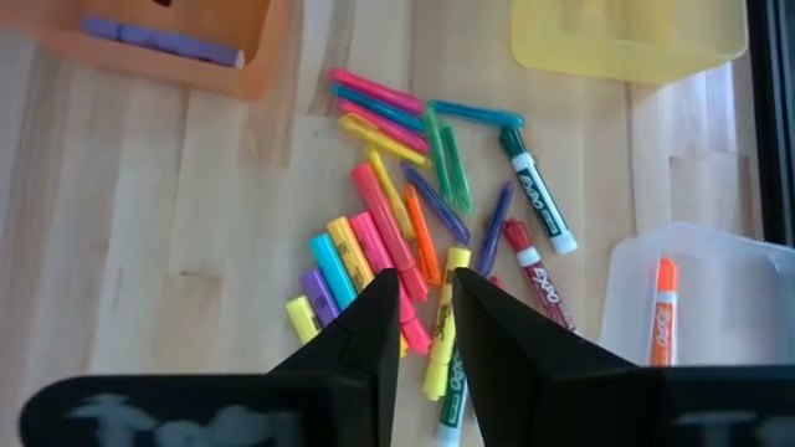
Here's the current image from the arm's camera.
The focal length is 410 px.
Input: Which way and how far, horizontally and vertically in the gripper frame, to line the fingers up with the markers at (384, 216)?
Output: Left: 1.9 centimetres / down: 5.6 centimetres
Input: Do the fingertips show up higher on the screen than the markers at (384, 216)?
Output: No
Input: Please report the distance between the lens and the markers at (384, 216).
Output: 32.7 centimetres
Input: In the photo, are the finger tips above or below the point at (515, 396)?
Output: Above
